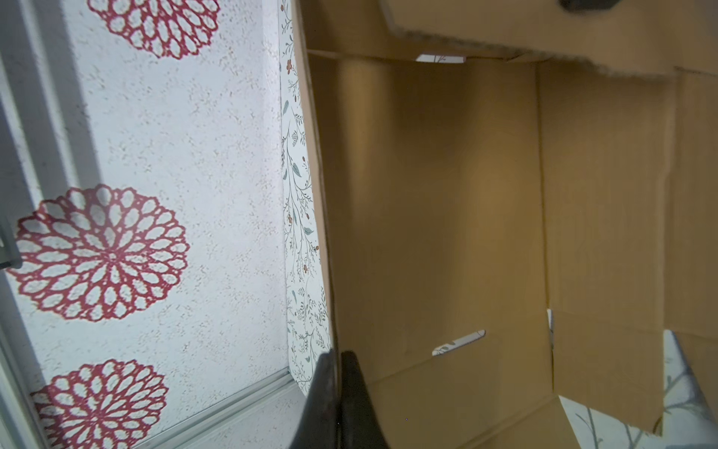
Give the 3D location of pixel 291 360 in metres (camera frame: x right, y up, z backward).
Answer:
(-0.118, -0.306, -0.596)

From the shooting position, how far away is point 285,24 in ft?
1.241

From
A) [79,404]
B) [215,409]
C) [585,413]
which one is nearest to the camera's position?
[585,413]

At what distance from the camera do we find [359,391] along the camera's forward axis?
0.235 ft

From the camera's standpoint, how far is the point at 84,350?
387 mm

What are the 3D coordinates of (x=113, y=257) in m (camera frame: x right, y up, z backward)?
(-0.346, -0.050, -0.382)

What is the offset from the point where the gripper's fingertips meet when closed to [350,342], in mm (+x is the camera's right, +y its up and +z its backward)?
(5, -12, -43)

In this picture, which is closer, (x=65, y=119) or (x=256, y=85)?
(x=65, y=119)

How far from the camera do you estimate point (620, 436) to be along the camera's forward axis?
0.515ft

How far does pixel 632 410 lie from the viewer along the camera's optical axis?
0.497ft

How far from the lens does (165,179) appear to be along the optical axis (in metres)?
0.400

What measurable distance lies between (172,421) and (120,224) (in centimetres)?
39.0

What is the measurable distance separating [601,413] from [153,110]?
0.562 meters

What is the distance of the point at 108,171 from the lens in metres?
0.357

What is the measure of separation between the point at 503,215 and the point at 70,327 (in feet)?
1.862

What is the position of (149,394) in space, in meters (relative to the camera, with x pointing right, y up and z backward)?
(-0.352, -0.297, -0.461)

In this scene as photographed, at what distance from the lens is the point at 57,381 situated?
14.80 inches

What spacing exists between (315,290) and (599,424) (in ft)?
1.151

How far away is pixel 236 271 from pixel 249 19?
0.419 metres

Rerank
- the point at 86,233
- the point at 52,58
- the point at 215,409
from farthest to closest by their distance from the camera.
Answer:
the point at 215,409 > the point at 86,233 > the point at 52,58

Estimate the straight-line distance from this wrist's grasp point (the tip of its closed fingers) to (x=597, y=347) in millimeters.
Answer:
179

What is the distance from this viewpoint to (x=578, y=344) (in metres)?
0.169

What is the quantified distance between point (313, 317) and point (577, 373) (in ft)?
1.214

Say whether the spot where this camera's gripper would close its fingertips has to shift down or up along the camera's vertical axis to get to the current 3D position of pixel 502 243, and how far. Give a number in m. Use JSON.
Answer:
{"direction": "up", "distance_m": 0.037}

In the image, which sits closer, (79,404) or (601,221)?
(601,221)

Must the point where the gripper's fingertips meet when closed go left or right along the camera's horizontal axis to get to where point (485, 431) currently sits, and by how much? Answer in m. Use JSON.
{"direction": "right", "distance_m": 0.098}
